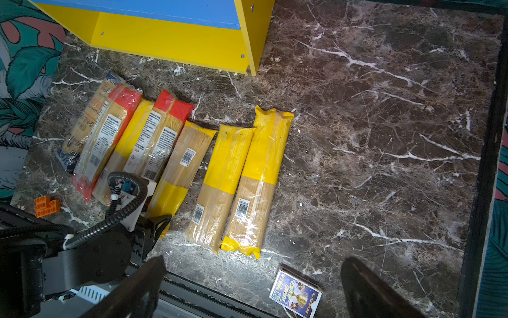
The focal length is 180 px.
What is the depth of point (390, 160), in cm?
38.4
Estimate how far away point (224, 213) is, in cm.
39.6
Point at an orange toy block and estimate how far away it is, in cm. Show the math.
Position in the image: (46, 205)
Edges: (44, 195), (49, 214)
Apparent span = √((49 − 44)² + (214 − 195)²) = 20 px
True span ≈ 5.0 cm
Depth = focal length × true span / apparent span = 180 × 5.0 / 20 = 45.0 cm
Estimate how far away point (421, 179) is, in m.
0.372
